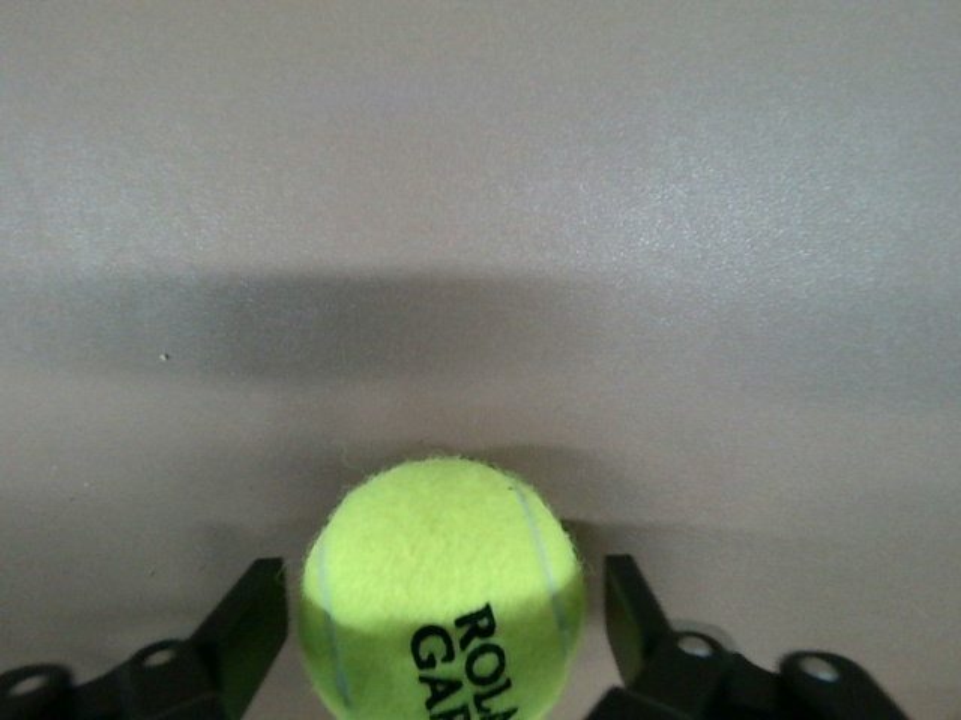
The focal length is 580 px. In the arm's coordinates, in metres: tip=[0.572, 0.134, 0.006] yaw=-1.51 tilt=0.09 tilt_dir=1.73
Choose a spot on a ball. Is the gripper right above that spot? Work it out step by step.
Ball: pixel (445, 593)
Going straight down, the gripper lands at: (445, 573)
Error right in the picture ~ 0.006 m
Error up in the picture ~ 0.018 m, ignoring height (the point only appears below the landing spot because of the viewpoint)
Picture right, in the arm's axes = (cos(yaw), sin(yaw)) = (cos(-1.51), sin(-1.51)) = (0.061, -0.998)
Picture up, in the arm's axes = (-sin(yaw), cos(yaw)) = (0.998, 0.061)
Move = error right * picture right + error up * picture up = 0.006 * (0.061, -0.998) + 0.018 * (0.998, 0.061) = (0.018, -0.005) m
Target = tip + move = (0.572, 0.134) + (0.018, -0.005) = (0.590, 0.129) m
Distance to move = sqrt(0.018**2 + (-0.005)**2) = 0.019 m
Lined up (within 0.02 m)? 0.019 < 0.02, so yes
